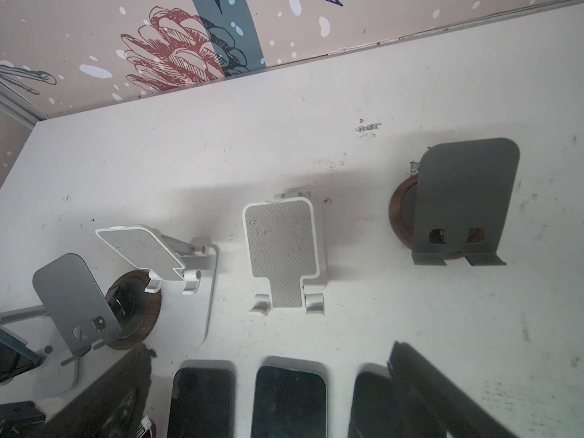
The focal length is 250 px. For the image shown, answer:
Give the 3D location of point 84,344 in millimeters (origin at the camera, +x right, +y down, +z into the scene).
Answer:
(-228, 129, 254)

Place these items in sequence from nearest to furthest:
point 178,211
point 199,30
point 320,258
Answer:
point 320,258
point 178,211
point 199,30

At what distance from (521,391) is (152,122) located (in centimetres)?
59.5

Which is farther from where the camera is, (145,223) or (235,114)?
(235,114)

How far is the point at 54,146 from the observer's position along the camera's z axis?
501 millimetres

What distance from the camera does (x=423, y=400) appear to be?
0.079m

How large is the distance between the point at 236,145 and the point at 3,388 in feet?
1.509

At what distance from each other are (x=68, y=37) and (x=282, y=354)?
0.641m

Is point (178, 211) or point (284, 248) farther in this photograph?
point (178, 211)

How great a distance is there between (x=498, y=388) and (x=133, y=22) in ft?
2.180

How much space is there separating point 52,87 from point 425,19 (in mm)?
769

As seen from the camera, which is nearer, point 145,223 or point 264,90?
point 145,223

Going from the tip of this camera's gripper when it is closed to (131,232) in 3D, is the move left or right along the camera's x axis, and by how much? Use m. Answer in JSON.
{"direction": "left", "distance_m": 0.135}

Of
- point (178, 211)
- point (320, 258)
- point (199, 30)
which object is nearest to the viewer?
point (320, 258)

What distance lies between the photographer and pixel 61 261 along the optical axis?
24.1 cm

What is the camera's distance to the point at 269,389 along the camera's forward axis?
24.2 centimetres

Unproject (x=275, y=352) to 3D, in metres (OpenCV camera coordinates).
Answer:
(-0.019, 0.132, 0.262)

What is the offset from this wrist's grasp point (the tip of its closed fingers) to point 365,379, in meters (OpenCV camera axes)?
(0.074, 0.087, 0.136)

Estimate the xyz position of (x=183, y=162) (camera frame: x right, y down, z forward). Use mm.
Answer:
(-181, -87, 393)

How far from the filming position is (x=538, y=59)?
1.048ft

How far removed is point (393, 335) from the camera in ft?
0.806

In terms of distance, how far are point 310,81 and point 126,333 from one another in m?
0.425

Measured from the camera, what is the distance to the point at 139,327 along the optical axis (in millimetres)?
295

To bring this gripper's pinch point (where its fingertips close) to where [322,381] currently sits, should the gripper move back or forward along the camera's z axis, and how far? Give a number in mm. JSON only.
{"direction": "forward", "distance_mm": 139}

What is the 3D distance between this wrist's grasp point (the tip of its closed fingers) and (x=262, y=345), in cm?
19.1

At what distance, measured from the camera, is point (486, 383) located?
0.220 m

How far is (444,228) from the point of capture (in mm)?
230
